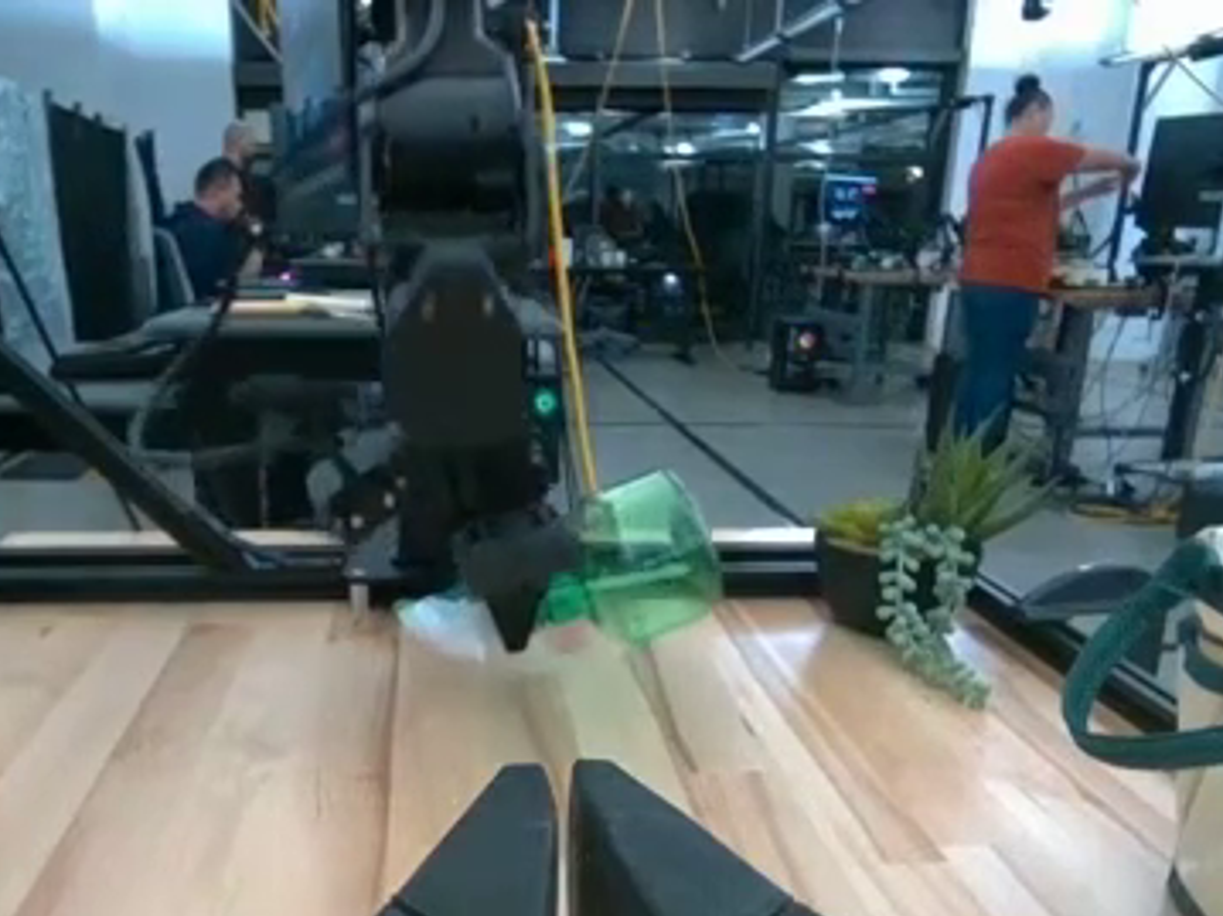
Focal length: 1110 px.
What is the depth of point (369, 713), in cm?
59.0
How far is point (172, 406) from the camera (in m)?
1.224
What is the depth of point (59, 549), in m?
0.816
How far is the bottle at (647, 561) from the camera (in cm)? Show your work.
True span ~ 8.8 cm
Opposite edges: (617, 635), (681, 481)
Span in pixels = sqrt((681 - 617)**2 + (635 - 481)**2) = 167 px
Distance from the camera = focal length * true span / span in pixels = 1110 * 8.8 / 167 = 58.5 cm
